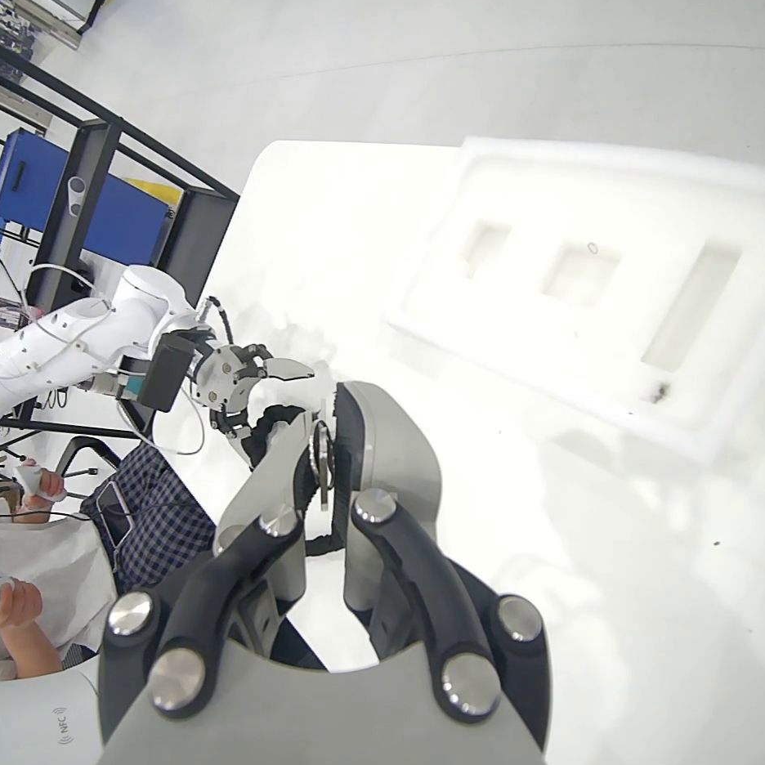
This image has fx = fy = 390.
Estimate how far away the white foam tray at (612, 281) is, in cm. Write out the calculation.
Actual span ≈ 20.3 cm
Opposite edges: (560, 401), (666, 156)
Span in pixels = sqrt((666 - 560)^2 + (401 - 156)^2) = 267 px
Depth = focal length * actual span / span in pixels = 390 * 20.3 / 267 = 29.7 cm
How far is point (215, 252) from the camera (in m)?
1.10
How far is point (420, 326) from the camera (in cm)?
39.1
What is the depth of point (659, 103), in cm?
78.4
